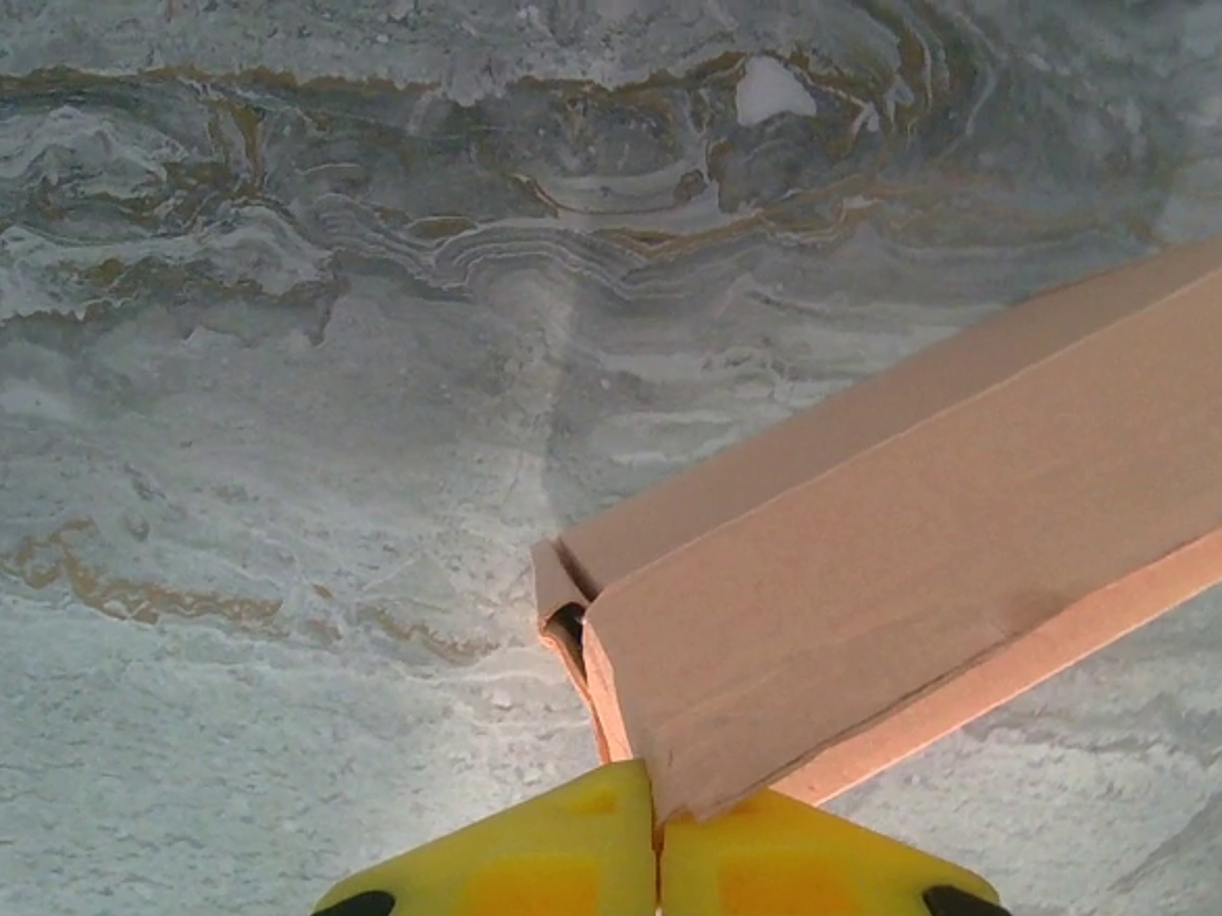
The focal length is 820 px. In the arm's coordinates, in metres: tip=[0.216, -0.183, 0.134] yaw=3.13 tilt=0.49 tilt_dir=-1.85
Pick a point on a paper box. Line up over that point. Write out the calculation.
Paper box: at (948, 554)
Going straight down, the gripper lands at: (592, 647)
Gap right in the picture ≈ 0.042 m
Gap up in the picture ≈ 0.027 m
Picture right, in the arm's axes = (cos(yaw), sin(yaw)) = (cos(3.13), sin(3.13)) = (-1.000, 0.012)
Picture up, in the arm's axes = (-sin(yaw), cos(yaw)) = (-0.012, -1.000)
Move = gap right × picture right + gap up × picture up = 0.042 × (-1.000, 0.012) + 0.027 × (-0.012, -1.000) = (-0.042, -0.026) m
New position = tip + move = (0.216, -0.183) + (-0.042, -0.026) = (0.174, -0.209) m
Length of the move = √((-0.042)² + (-0.026)²) = 0.049 m
Lined up already (within 0.02 m)? 0.049 ≥ 0.02, so no
